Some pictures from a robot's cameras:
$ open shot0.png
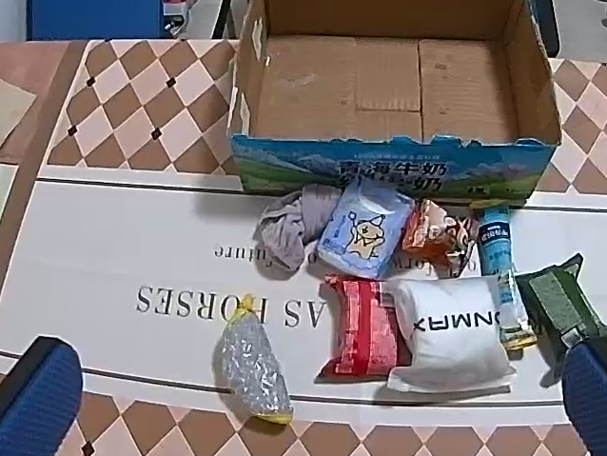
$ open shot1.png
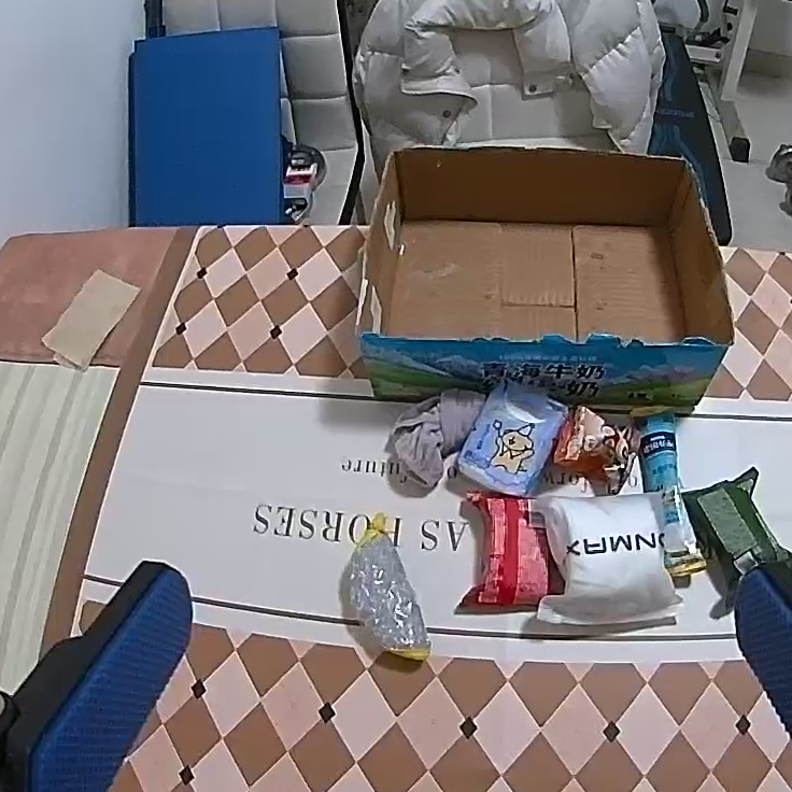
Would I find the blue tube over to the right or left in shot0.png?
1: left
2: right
2

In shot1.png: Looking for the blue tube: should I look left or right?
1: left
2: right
2

